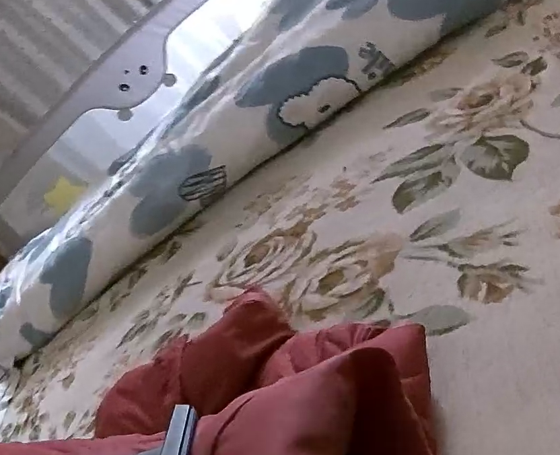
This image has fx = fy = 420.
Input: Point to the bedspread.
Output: (528, 287)
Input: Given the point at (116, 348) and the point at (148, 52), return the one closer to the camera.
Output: That's the point at (116, 348).
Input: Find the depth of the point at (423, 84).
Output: The point at (423, 84) sits about 649 millimeters away.
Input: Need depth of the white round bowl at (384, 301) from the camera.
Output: I don't see any white round bowl in this image.
